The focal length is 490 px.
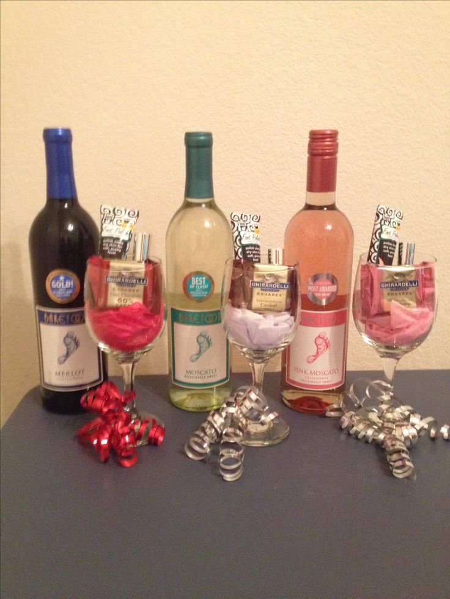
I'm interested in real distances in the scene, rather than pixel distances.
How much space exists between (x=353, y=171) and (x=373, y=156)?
0.04 m

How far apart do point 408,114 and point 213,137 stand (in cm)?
30

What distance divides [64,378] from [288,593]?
14.5 inches

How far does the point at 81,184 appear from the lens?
0.75 meters

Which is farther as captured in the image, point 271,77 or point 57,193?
point 271,77

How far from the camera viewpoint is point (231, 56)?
0.71 metres

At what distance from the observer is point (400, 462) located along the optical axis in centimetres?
51

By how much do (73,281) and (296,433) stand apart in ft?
1.07

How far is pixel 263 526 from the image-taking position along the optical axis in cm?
44

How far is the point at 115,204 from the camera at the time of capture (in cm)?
76

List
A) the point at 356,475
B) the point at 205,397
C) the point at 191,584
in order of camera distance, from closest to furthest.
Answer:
the point at 191,584
the point at 356,475
the point at 205,397

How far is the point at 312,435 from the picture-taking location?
0.59 m

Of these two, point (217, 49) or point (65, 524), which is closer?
point (65, 524)

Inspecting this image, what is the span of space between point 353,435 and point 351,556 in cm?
19

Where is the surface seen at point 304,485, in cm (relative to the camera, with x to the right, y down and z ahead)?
(8, 19, 50)

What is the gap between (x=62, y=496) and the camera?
48cm

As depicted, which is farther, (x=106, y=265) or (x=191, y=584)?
(x=106, y=265)

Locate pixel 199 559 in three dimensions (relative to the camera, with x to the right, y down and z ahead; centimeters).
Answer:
(-2, 22, 40)

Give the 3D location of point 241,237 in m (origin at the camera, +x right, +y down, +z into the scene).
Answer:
(0.02, -0.07, 0.56)

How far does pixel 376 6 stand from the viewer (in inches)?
27.5

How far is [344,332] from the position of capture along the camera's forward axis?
0.61 meters

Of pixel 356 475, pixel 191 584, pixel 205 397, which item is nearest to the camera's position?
pixel 191 584

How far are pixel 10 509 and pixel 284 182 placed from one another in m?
0.57
